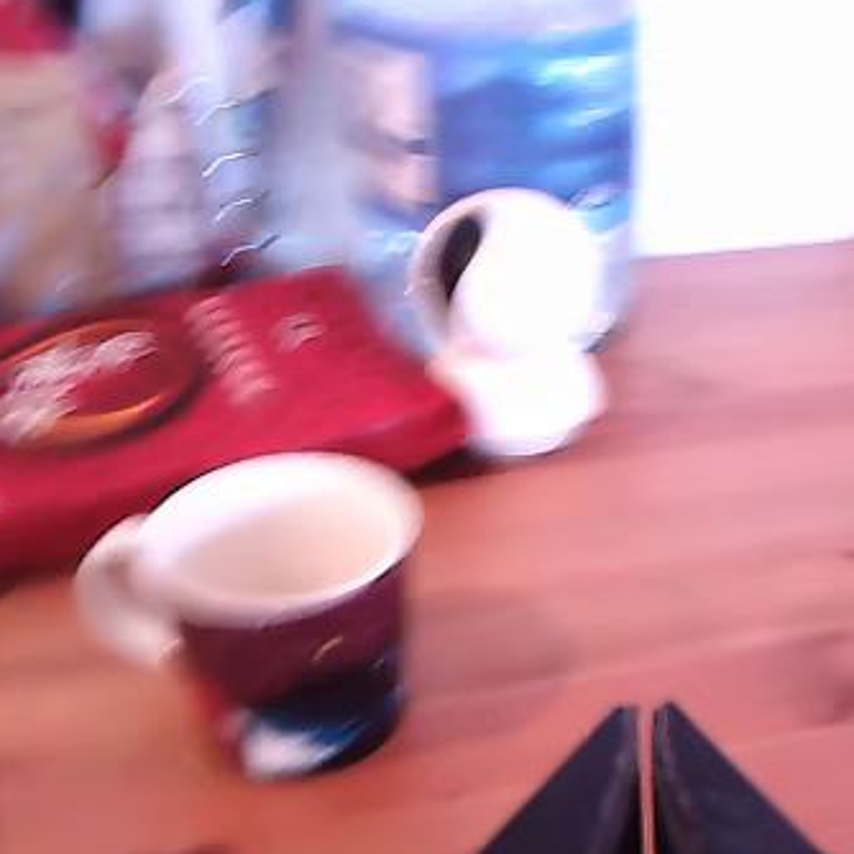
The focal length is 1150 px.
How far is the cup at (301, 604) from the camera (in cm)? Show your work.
Actual size ≈ 10.0 cm
Edges: (178, 492), (403, 697)
Size in pixels = √((403 - 178)² + (697 - 492)²) = 304 px
Depth = focal length × actual size / size in pixels = 1150 × 10.0 / 304 = 37.8 cm
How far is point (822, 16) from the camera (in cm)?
70.0
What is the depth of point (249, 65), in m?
0.577
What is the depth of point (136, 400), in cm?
49.4
